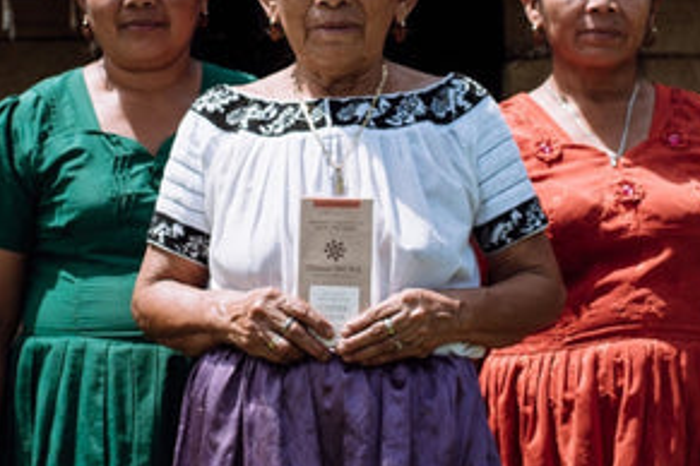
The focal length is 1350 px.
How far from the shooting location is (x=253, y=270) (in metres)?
1.74

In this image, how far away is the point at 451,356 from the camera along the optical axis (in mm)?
1769

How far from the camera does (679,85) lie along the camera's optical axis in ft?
10.7

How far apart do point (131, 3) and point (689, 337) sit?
107cm

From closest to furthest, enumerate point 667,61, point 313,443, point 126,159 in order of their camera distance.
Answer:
point 313,443, point 126,159, point 667,61

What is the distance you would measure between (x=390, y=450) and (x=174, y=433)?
1.39 feet

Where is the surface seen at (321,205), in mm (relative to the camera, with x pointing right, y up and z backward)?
(-36, 34, -1681)

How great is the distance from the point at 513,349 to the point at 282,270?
742mm

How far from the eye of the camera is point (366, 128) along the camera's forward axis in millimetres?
1804

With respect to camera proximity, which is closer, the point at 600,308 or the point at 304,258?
the point at 304,258

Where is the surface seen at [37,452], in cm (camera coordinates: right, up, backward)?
(-46, -32, -197)

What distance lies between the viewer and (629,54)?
2.38 m

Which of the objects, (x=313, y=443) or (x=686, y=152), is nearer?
(x=313, y=443)

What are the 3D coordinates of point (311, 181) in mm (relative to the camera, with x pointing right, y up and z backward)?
(-50, 68, -1764)

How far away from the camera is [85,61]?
3446mm

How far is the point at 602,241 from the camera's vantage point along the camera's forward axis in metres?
2.26

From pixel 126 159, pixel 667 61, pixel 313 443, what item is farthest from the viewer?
pixel 667 61

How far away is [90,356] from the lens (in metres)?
1.96

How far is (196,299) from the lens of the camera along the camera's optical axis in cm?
176

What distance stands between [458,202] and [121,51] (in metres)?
0.61

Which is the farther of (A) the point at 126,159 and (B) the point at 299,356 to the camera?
(A) the point at 126,159

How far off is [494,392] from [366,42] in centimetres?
78

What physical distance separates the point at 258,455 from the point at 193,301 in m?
0.22
